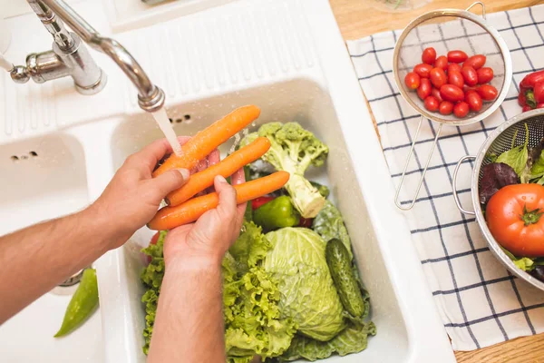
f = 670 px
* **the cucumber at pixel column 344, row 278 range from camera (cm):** 94.2
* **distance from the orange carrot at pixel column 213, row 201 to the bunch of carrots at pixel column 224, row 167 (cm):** 5.3
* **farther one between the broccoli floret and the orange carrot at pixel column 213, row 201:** broccoli floret
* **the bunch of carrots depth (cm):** 90.2
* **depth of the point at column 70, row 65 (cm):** 92.2
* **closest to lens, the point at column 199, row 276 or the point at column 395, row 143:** point at column 199, row 276
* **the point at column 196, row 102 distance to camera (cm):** 98.8
